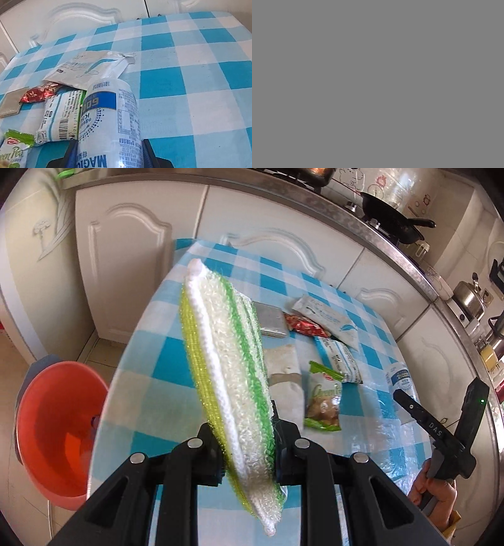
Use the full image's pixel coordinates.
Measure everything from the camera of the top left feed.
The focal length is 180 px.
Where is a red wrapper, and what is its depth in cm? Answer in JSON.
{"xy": [41, 93], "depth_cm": 25.7}
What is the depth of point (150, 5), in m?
0.375
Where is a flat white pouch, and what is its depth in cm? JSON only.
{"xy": [87, 70], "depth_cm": 25.9}
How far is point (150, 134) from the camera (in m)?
0.174
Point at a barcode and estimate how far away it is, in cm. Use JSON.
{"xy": [63, 130], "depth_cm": 18.8}
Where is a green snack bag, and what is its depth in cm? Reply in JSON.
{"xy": [9, 163], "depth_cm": 16.9}
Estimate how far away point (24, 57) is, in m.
0.460
